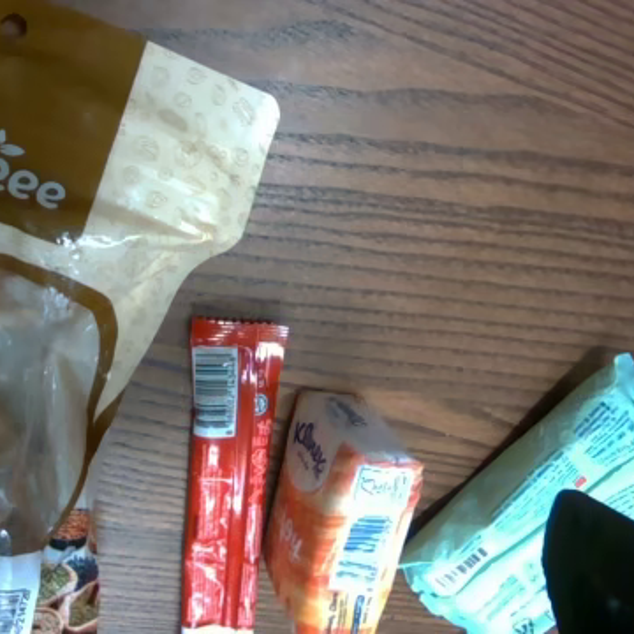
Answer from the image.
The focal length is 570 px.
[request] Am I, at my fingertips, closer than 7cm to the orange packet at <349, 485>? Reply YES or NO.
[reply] NO.
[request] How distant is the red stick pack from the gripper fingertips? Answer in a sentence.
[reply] The gap between the jaw tips and the red stick pack is about 10.3cm.
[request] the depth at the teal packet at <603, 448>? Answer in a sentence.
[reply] Seen from the camera, the teal packet at <603, 448> lies at a depth of 22.4cm.
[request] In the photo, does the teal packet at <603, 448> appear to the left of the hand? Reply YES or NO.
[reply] NO.
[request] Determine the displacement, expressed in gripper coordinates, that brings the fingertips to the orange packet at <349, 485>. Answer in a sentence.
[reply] Measured from the fingertips in the gripper's frame, the orange packet at <349, 485> lies 3.4cm to the right, 4.8cm down and 6.1cm forward.
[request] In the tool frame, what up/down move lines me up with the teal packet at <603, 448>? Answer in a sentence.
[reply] In the gripper's frame, the vertical correction needed to align with the teal packet at <603, 448> is 7.3cm down.
